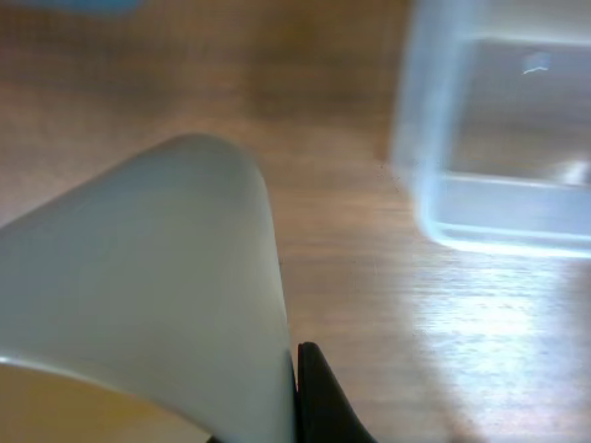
For the surface at (537, 96) versus the surface at (536, 289), the deeper object is the surface at (536, 289).
The camera is separated from the surface at (314, 315) by 12.7in.
The surface at (20, 52) has a depth from the camera of 9.4in.
The surface at (152, 131) has a depth from the camera of 10.3in.
distance from the surface at (584, 116) to the surface at (536, 289) is roughly 5.5in
The surface at (584, 116) is at a depth of 10.8in.
